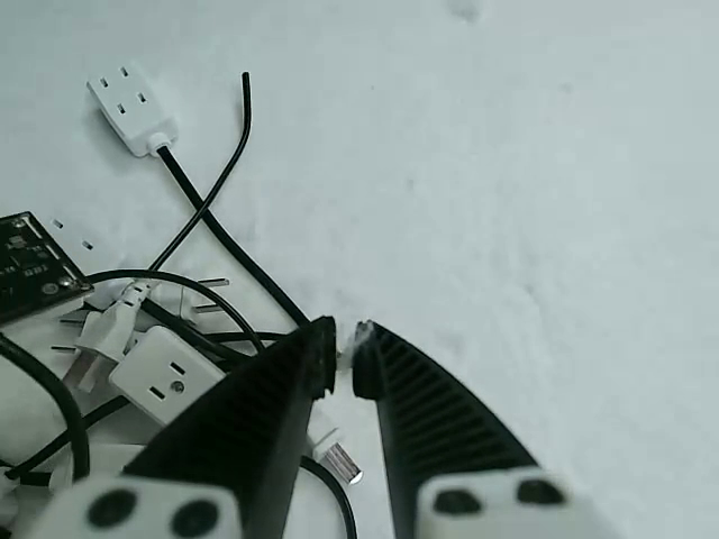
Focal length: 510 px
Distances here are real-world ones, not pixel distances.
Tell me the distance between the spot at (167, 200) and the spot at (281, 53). About 4.5 in
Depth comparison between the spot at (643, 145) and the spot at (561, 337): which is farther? The spot at (643, 145)
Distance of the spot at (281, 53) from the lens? About 11.9 in
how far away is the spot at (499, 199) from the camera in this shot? About 10.3 in
